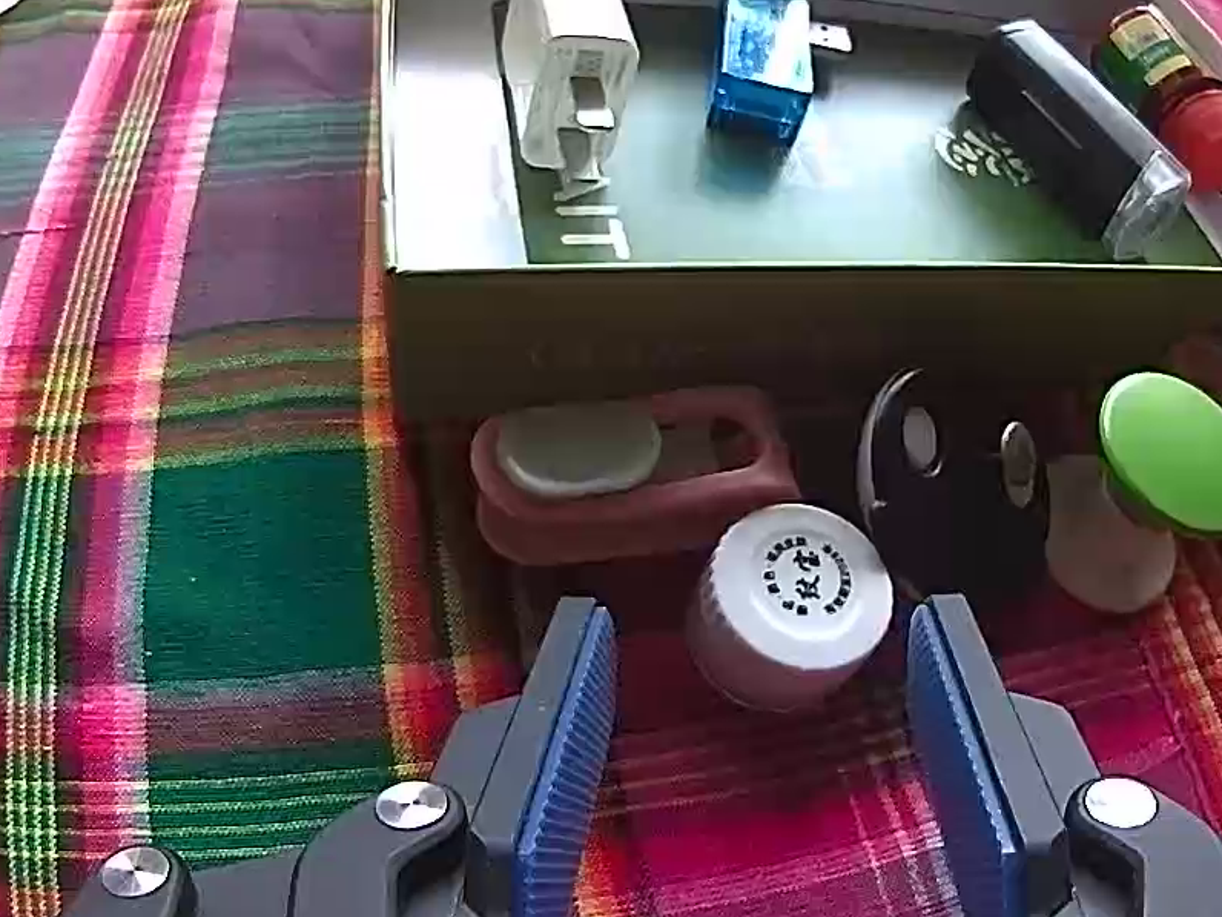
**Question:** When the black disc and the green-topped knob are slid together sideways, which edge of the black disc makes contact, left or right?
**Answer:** Right.

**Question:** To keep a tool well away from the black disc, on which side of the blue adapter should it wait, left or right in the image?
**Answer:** Left.

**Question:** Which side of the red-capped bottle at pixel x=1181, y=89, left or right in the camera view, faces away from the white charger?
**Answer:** Right.

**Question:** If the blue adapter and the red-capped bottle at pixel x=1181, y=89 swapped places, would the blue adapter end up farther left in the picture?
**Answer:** No.

